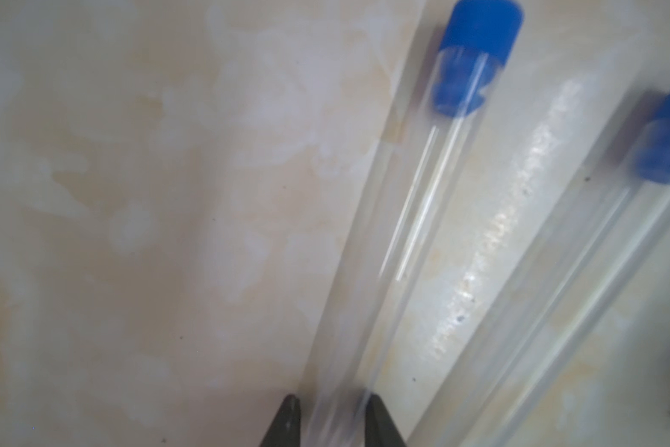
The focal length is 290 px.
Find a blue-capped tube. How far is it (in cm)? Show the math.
Position in the image: (347, 329)
Edges: (351, 229), (424, 259)
Span in the image = √((424 − 351)² + (259 − 229)²) = 79 px
Physical span ≈ 2.3 cm
Distance = focal length × physical span ÷ span in the image = 290 × 2.3 ÷ 79 = 8.4 cm
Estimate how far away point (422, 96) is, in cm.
7.6
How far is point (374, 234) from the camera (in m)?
0.084
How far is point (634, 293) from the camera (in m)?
0.084
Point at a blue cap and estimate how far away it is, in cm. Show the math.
Position in the image: (487, 17)
Edges: (450, 17), (517, 33)
Span in the image = √((517 − 450)² + (33 − 17)²) = 69 px
Physical span ≈ 1.5 cm
Distance = focal length × physical span ÷ span in the image = 290 × 1.5 ÷ 69 = 6.3 cm
